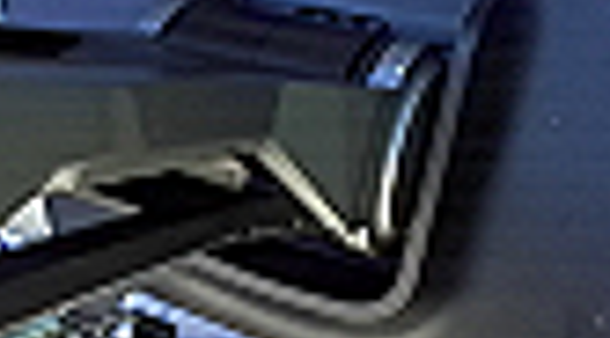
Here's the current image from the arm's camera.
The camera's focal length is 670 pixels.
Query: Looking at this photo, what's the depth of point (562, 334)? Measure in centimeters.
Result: 38.3 centimeters
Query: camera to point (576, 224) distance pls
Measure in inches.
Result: 14.8 inches
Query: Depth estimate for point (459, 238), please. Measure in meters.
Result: 0.399 meters
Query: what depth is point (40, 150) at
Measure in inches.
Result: 6.8 inches
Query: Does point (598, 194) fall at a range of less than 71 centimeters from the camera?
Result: yes
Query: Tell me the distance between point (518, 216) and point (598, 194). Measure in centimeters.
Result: 4.6 centimeters
